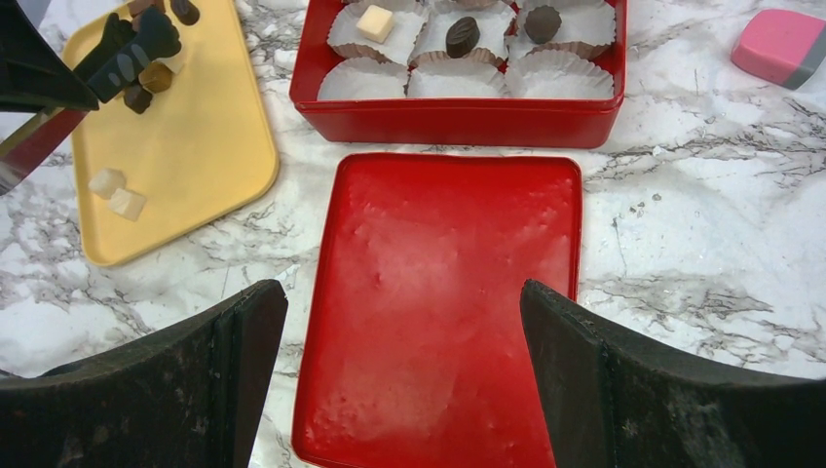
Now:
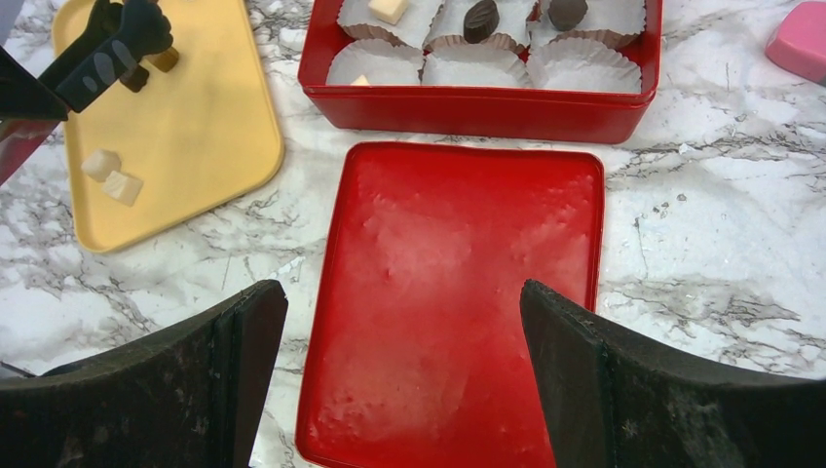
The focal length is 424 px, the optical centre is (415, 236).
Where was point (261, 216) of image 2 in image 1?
[258, 227]
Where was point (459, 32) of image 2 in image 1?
[442, 48]
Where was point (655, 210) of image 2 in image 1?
[631, 210]
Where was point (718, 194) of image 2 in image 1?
[691, 193]
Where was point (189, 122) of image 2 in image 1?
[190, 140]
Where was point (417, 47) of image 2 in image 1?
[402, 63]
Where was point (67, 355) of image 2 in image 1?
[71, 361]
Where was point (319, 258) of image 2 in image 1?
[314, 266]
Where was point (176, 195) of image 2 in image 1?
[178, 209]
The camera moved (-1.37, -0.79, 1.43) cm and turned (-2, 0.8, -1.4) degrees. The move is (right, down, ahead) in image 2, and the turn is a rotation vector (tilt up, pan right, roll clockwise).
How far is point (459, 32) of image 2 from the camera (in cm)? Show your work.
In image 1: (442, 48)
Lens distortion: small
With the camera's turn undone = (442, 48) rotated by (2, -0.8, 1.4) degrees = (441, 31)
Shift in x = 441 - 459 = -18 px
Pixels from centre = 441 - 415 = 26 px
Depth = (focal length * move right - pixels from centre * move ahead) / shift = (424 * (-1.37) - 26 * 1.43) / (-18) = (-580.88 - 37.18) / (-18) = -618.06 / (-18) = 34.3 cm
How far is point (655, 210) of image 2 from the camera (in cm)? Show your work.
In image 1: (631, 210)
Lens distortion: small
With the camera's turn undone = (631, 210) rotated by (2, -0.8, 1.4) degrees = (625, 201)
Shift in x = 625 - 655 = -30 px
Pixels from centre = 625 - 415 = 210 px
Depth = (focal length * move right - pixels from centre * move ahead) / shift = (424 * (-1.37) - 210 * 1.43) / (-30) = (-580.88 - 300.3) / (-30) = -881.18 / (-30) = 29.4 cm
